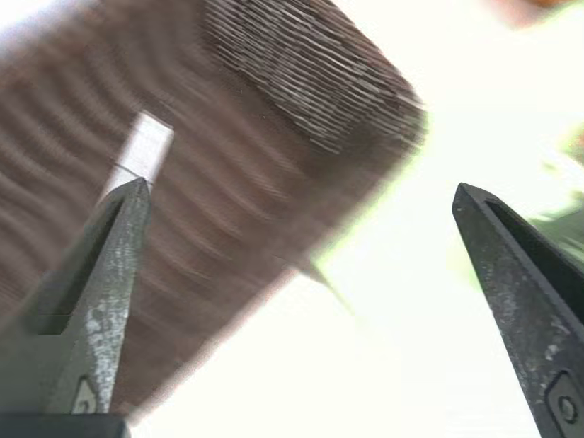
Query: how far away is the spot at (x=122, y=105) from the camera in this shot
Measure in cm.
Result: 33.3 cm
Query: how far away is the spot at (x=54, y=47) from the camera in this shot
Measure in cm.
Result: 26.0 cm
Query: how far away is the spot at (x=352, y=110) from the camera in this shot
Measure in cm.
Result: 30.2 cm
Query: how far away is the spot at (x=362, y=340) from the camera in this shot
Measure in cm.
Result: 33.1 cm
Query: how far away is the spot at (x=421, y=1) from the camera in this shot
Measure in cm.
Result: 42.9 cm
